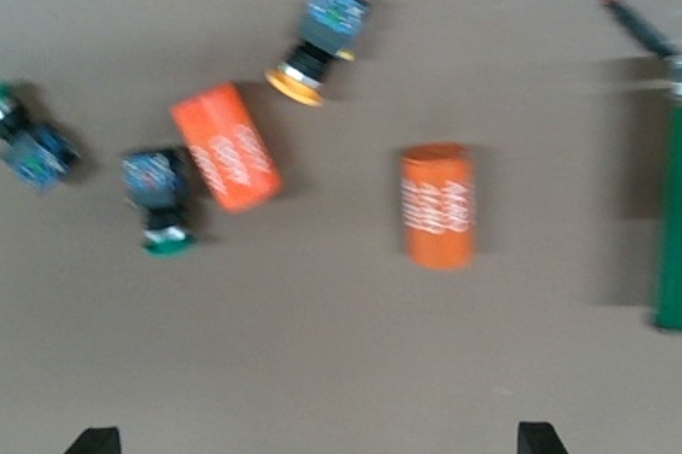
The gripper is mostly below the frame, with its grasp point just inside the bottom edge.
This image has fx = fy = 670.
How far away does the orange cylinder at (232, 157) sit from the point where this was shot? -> 0.457 meters
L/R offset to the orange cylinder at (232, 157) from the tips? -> 0.081 meters to the left
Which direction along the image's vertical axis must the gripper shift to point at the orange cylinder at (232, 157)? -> Up
